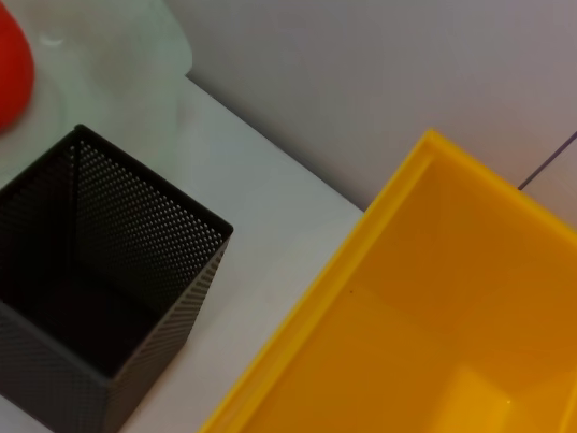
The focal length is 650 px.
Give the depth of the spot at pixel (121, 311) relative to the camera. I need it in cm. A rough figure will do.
32 centimeters.
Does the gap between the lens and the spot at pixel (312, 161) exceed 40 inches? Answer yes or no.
no
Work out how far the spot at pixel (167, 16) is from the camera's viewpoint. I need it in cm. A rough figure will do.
36 centimeters or so.
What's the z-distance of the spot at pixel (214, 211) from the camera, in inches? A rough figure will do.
15 inches.
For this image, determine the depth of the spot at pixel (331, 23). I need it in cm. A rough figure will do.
33 centimeters, roughly.
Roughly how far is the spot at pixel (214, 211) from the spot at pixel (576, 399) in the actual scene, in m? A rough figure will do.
The distance is about 0.21 meters.
